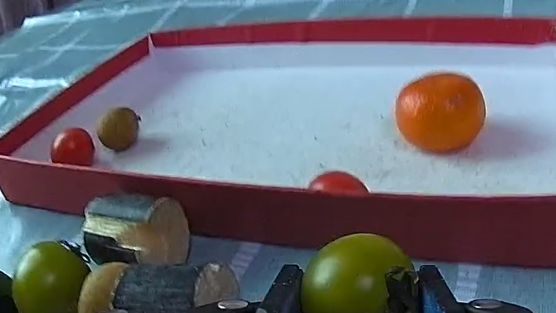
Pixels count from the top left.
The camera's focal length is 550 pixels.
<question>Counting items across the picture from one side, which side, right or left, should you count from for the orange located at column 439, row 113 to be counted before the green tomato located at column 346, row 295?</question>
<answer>right</answer>
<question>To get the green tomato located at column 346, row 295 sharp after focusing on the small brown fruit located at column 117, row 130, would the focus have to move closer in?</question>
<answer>yes</answer>
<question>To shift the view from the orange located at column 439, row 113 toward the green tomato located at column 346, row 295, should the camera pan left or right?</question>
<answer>left</answer>
